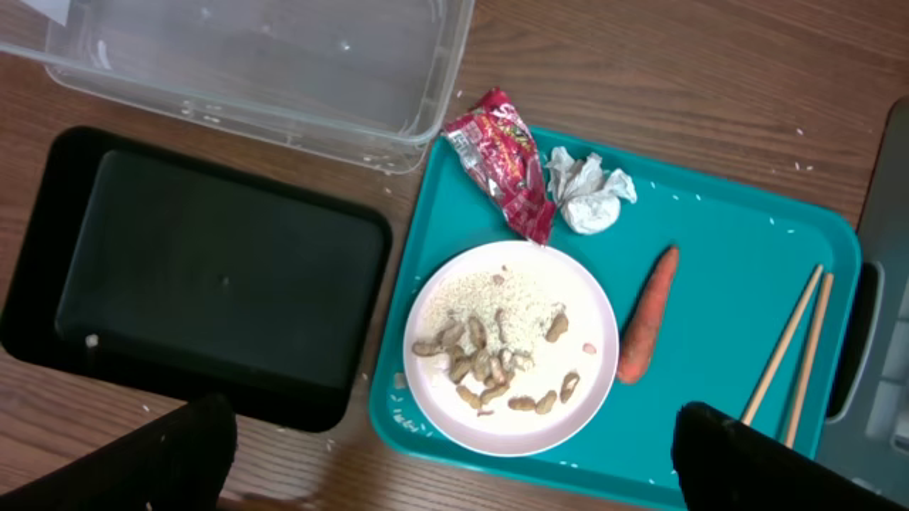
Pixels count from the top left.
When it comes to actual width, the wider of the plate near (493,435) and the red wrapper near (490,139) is the plate.
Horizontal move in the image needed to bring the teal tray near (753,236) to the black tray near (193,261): left.
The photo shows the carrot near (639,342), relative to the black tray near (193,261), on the right.
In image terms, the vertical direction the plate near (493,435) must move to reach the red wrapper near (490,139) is up.
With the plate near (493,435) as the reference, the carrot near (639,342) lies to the right in the picture.
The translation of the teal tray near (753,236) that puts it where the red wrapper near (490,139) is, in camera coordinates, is 25.1 centimeters left, 7.8 centimeters up and 4.6 centimeters back.
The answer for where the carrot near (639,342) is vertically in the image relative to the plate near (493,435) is up.
